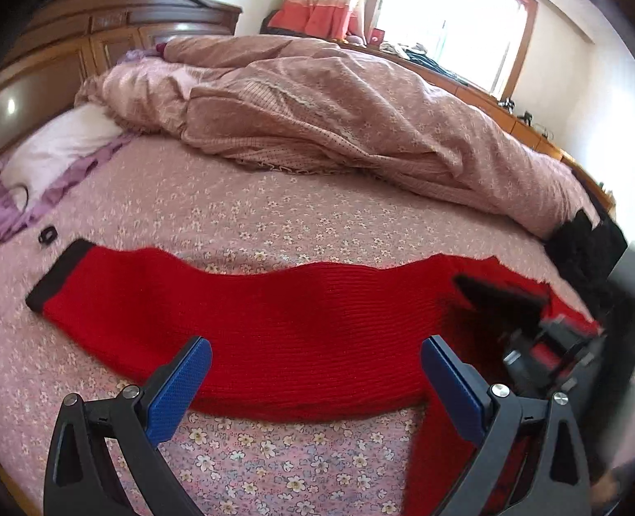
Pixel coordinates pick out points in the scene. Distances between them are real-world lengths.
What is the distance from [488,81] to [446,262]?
8.857 ft

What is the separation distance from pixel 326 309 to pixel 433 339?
113 mm

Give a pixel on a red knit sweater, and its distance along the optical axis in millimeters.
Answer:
[300,322], 195 millimeters

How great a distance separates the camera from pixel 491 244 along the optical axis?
14.13 inches

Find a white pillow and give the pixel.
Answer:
(58, 149)

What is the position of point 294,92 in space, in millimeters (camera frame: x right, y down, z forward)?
(-36, -258, 331)

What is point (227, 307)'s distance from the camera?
19.2cm

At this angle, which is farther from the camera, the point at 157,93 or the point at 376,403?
the point at 157,93

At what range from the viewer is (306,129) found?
33.3 centimetres

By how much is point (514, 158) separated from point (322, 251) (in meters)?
0.40

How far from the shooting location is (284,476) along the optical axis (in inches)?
4.57

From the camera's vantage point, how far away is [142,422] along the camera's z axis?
5.1cm

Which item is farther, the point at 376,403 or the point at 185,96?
the point at 185,96

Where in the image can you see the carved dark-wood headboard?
[70, 63]

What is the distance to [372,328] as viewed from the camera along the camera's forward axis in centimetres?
20.1

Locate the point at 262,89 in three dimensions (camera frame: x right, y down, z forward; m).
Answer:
(-0.085, -0.264, 0.323)

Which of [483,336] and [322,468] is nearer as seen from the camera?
[322,468]

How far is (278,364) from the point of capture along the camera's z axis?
0.17 m

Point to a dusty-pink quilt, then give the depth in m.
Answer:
(358, 108), 0.332 m

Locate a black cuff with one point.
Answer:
(56, 279)

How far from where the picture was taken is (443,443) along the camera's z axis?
135 millimetres

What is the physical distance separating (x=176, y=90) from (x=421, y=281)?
56.2cm
